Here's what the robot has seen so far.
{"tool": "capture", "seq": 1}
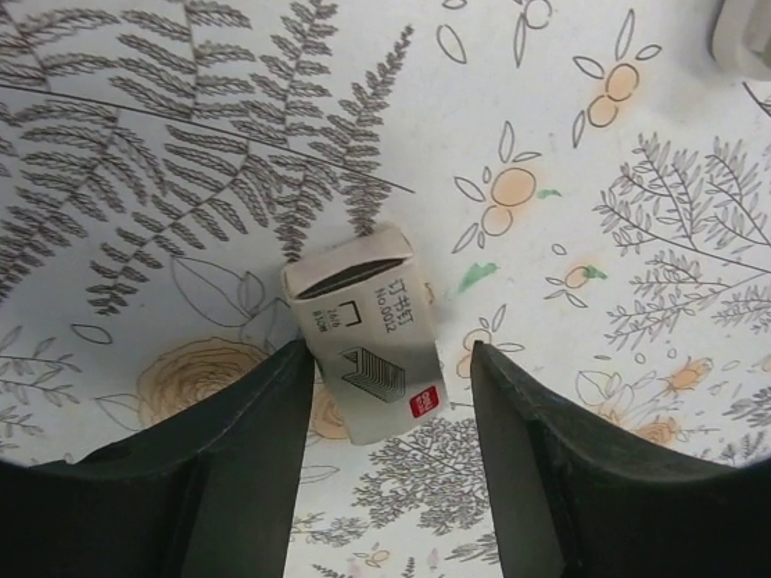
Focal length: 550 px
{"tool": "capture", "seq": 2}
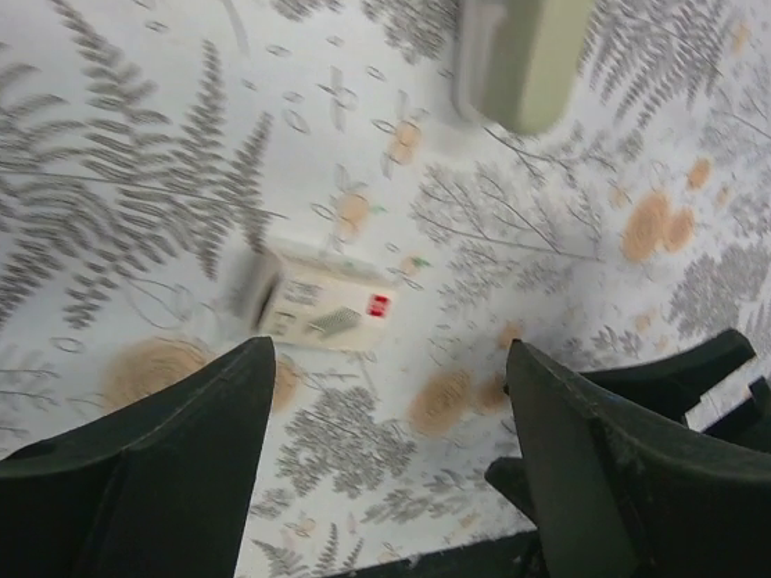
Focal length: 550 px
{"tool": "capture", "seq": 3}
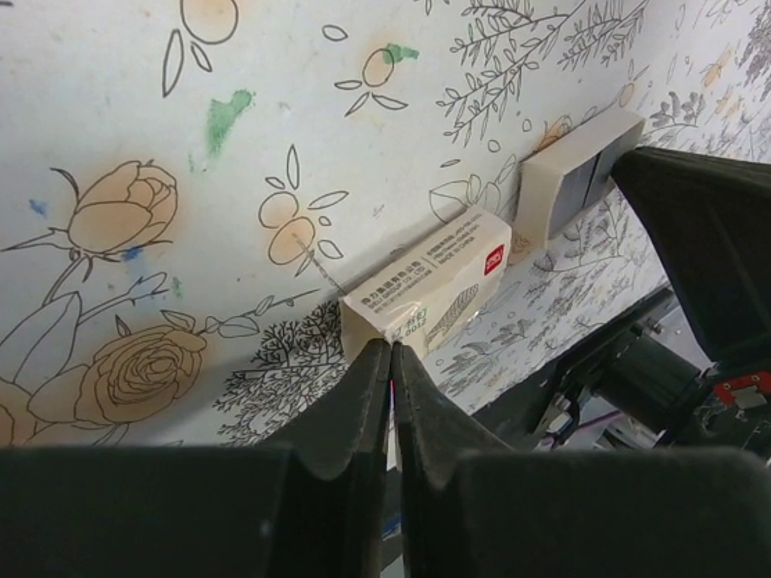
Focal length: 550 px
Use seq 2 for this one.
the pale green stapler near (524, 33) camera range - 7 inches.
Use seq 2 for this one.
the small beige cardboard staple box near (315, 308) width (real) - 2 inches.
